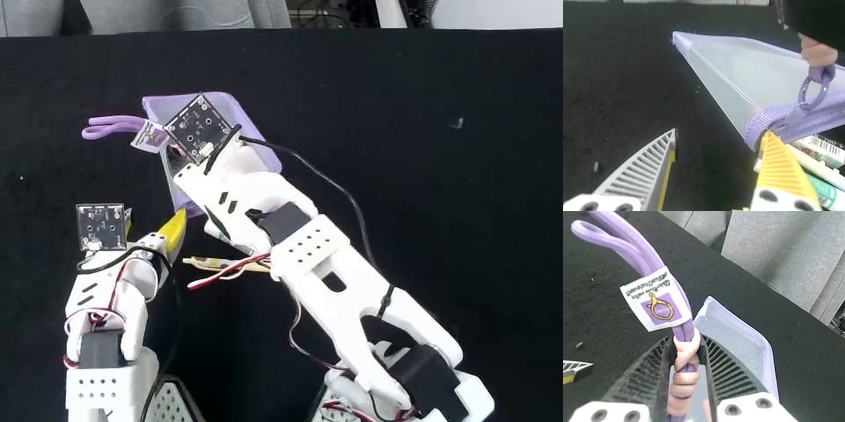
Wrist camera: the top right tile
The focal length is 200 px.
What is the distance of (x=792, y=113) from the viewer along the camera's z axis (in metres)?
0.127

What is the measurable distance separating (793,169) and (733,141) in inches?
5.46

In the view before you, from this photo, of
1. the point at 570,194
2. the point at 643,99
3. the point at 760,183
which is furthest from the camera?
the point at 643,99

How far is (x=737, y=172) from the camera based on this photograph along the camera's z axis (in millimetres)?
205

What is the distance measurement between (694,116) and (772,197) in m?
0.178

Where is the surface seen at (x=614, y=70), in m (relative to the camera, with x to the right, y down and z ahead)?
(-0.123, -0.047, 0.292)

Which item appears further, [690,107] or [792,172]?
[690,107]

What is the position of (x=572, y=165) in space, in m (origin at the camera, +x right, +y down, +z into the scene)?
(-0.131, 0.065, 0.207)

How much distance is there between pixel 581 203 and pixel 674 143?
5.7cm

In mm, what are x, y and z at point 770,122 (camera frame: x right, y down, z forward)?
(44, 12, 125)

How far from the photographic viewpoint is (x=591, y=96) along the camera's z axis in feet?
0.867

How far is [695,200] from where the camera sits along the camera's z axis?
0.617 feet

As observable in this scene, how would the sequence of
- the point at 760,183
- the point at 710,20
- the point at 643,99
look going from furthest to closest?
the point at 710,20 > the point at 643,99 > the point at 760,183

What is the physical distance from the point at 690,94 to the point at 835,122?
6.55 inches

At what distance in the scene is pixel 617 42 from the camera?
0.328m

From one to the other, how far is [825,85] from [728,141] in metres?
0.129

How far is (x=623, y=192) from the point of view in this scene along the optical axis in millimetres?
81

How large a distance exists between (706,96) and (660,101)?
61 mm

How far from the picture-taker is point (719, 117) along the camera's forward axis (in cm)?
24.7

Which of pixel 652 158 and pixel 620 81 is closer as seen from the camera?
pixel 652 158

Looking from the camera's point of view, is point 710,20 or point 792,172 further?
point 710,20

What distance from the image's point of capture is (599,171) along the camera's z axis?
0.668ft

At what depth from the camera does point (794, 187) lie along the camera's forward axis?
0.259 feet
